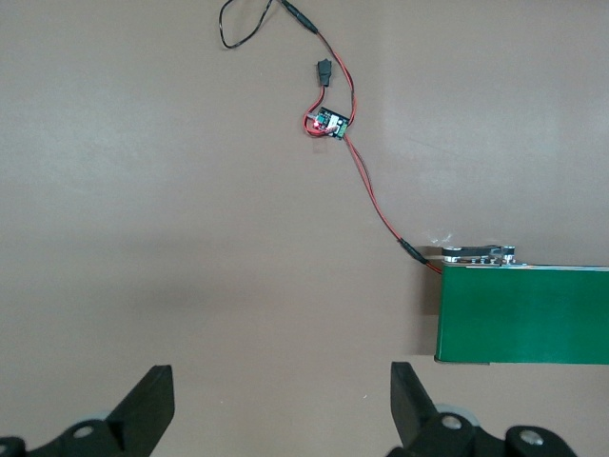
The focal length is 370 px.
pixel (x=462, y=436) range from camera: 10 cm.
pixel (x=56, y=162) camera range: 58 cm.
camera range to pixel (x=407, y=142): 59 cm.
pixel (x=462, y=436) to pixel (x=576, y=60) dist: 69 cm.
pixel (x=117, y=422) distance from lens: 11 cm.
pixel (x=56, y=162) to pixel (x=407, y=142) straight line: 56 cm.
